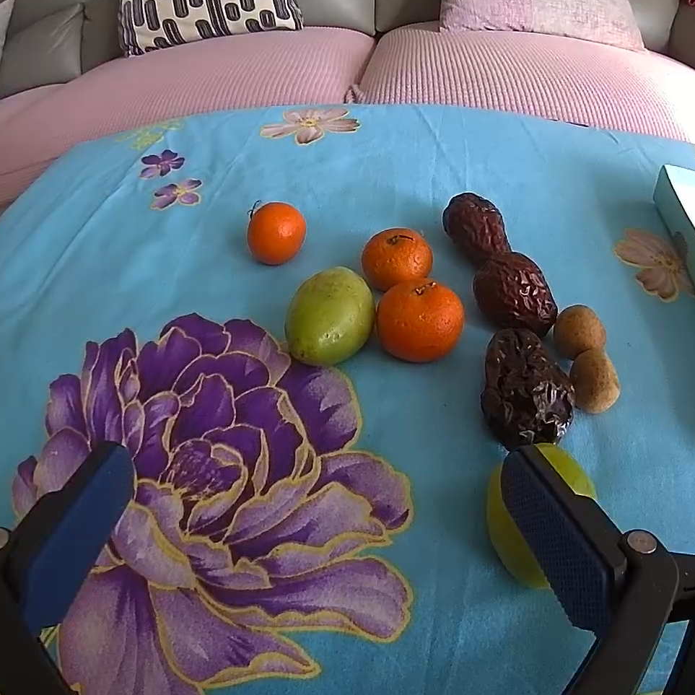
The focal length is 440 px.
Prompt: If someone who confuses left with right were asked to point at the object on the left here, which would they point at, the smooth yellow-green oval fruit at column 508, row 540 or the green mango-shaped fruit at column 332, row 306?
Response: the smooth yellow-green oval fruit

Prompt: To help someone find the smooth yellow-green oval fruit at column 508, row 540, should I tell them to look right of the green mango-shaped fruit at column 332, row 306 in the image?
Response: yes

Prompt: Would the lens need a shorter focus distance for the orange at column 420, row 312 than for the smooth yellow-green oval fruit at column 508, row 540?
Response: no

